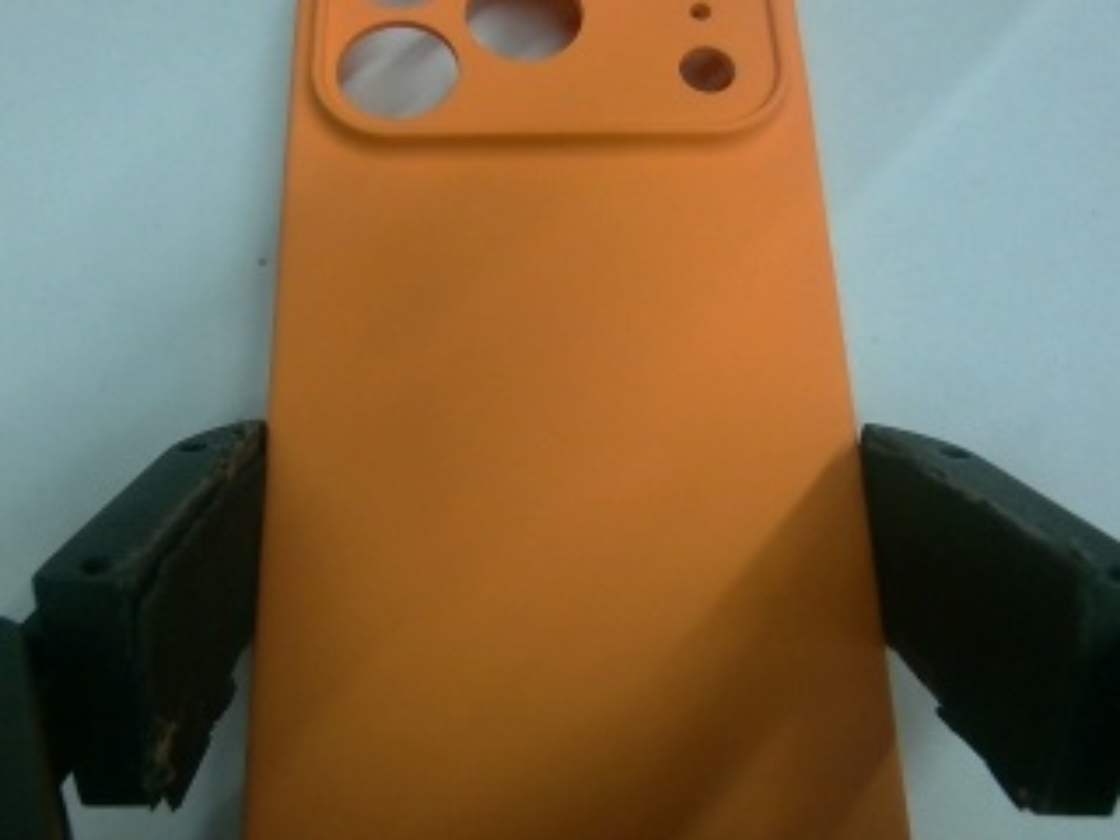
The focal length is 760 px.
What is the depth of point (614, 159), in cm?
9.4
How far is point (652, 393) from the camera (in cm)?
8.7
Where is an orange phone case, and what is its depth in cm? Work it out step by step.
Location: (572, 652)
Endpoints: (271, 420), (852, 420)
Span in the image = 852 - 271 = 581 px
Actual span: about 6.7 cm
Depth = focal length * actual span / span in the image = 760 * 6.7 / 581 = 8.8 cm
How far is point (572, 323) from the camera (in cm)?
8.9
